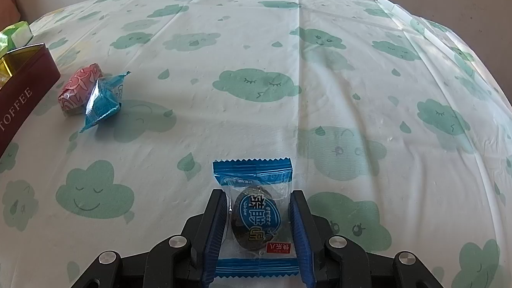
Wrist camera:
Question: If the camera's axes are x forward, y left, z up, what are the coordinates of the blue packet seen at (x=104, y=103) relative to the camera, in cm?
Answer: (15.5, 11.7, 2.5)

